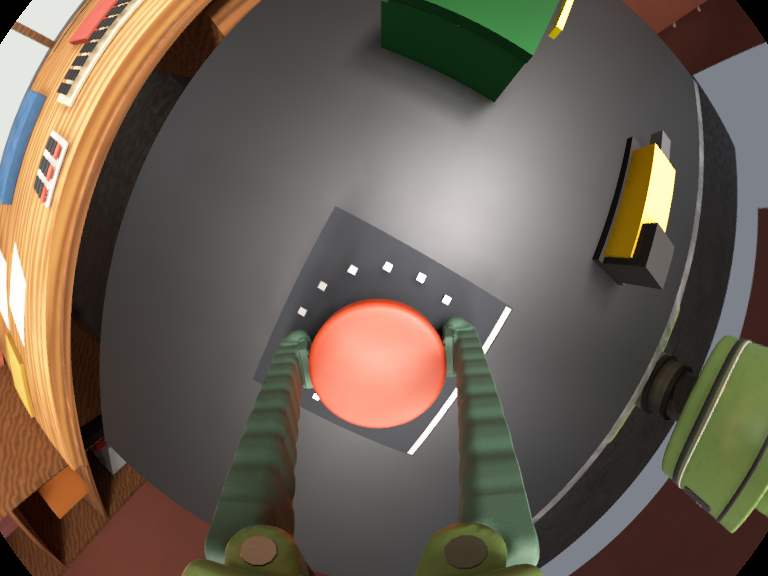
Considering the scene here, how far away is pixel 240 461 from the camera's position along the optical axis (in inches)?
2.90

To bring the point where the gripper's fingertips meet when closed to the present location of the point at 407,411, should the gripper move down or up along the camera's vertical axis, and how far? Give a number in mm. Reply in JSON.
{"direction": "down", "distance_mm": 41}

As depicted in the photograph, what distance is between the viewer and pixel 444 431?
0.315m

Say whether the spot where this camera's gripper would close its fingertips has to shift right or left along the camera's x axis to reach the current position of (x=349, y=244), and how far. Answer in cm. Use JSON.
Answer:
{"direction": "left", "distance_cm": 2.3}

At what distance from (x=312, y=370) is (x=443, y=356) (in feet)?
0.305

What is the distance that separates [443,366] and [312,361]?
3.63 inches

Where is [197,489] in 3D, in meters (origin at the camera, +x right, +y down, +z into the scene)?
(-0.356, 0.384, 0.335)

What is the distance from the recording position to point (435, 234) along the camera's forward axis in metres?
0.285

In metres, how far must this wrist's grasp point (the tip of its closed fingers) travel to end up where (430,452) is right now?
0.204

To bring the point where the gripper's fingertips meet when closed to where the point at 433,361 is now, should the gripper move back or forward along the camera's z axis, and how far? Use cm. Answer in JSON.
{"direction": "back", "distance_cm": 4.4}

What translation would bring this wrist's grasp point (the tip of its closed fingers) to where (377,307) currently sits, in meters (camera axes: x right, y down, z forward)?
(0.001, -0.038, -0.049)

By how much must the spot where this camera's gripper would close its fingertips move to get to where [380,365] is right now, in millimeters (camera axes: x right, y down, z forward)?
(3, 3, -44)

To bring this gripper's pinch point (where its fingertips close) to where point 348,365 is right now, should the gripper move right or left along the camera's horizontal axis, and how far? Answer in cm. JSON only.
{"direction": "left", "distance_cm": 1.9}

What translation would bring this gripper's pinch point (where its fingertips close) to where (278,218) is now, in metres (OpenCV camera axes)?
(-0.111, -0.128, 0.053)

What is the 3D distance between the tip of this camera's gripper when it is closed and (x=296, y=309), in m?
0.077

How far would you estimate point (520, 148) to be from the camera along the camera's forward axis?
0.273 meters

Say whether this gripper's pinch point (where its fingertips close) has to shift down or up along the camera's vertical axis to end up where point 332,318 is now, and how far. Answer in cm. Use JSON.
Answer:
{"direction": "up", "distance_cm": 3.0}

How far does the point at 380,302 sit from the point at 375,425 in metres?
0.095

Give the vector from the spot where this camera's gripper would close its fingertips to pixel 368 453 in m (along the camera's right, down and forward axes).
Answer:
(-0.015, 0.169, 0.090)

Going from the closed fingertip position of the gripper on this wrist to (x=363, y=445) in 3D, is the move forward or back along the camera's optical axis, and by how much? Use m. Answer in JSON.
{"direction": "forward", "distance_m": 0.088}
